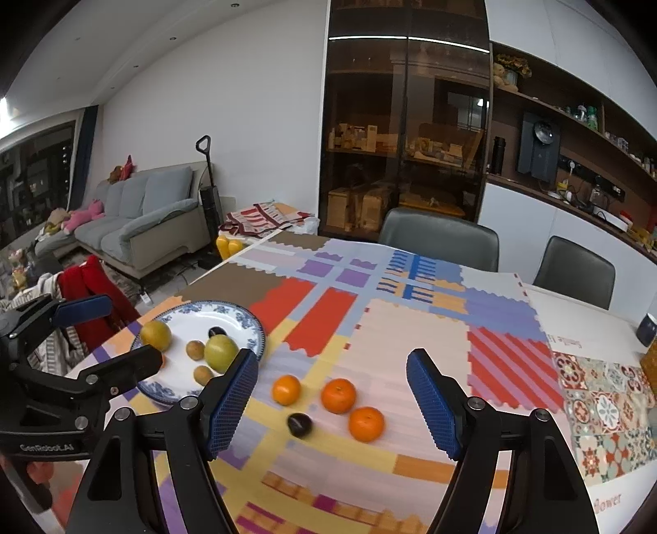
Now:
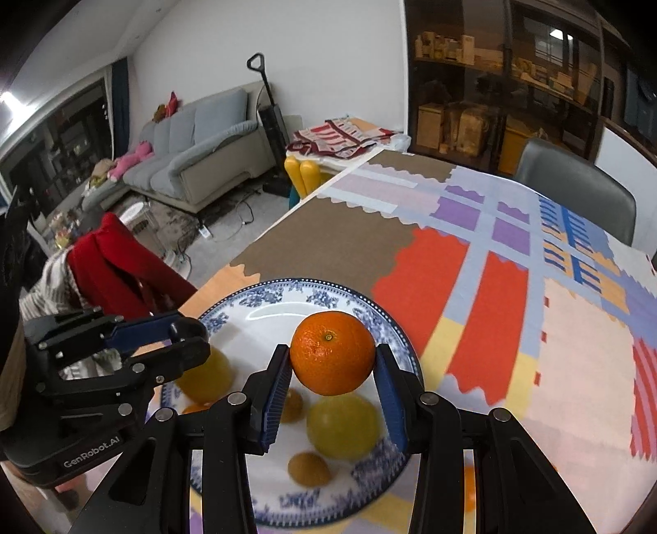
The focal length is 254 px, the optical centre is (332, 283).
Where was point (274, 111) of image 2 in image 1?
[213, 192]
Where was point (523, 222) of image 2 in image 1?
[369, 269]
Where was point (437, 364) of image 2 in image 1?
[278, 338]
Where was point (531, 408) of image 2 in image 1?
[341, 361]
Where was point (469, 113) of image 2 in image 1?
[371, 194]
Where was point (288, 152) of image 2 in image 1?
[220, 232]
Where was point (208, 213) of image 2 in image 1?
[150, 281]
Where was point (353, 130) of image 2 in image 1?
[275, 214]
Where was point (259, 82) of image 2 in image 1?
[203, 163]
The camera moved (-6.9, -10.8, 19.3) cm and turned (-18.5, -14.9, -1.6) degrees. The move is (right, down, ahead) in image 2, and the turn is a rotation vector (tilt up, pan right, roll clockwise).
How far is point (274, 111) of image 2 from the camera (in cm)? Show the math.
Match in image 1: (213, 192)
Lens distortion: too large to triangulate
Estimated depth ≈ 139.9 cm
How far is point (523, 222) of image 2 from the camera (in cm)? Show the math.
Match in image 1: (369, 269)
Lens distortion: too large to triangulate
Estimated depth ≈ 30.2 cm
